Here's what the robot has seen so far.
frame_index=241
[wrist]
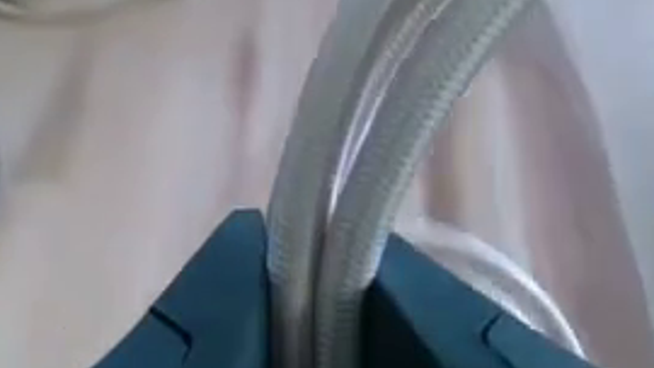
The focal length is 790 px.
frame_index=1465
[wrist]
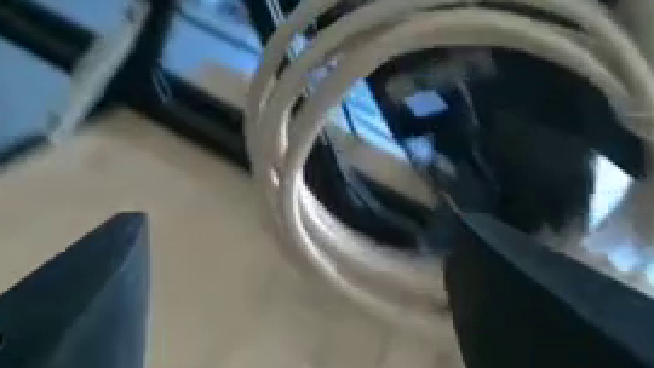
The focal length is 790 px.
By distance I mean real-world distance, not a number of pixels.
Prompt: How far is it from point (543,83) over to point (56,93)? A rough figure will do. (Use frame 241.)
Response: 271 millimeters

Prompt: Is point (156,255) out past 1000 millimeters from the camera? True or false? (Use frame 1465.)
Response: False

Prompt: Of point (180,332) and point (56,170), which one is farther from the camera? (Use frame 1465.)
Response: Point (56,170)

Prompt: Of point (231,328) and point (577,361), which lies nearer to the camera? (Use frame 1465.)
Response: Point (577,361)

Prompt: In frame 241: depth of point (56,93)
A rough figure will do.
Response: 437 millimeters

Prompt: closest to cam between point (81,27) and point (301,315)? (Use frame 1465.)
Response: Point (301,315)

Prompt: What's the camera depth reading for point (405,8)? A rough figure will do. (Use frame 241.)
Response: 84 millimeters

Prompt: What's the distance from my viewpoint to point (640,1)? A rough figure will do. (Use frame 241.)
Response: 469 millimeters

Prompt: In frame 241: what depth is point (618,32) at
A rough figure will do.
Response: 454 millimeters

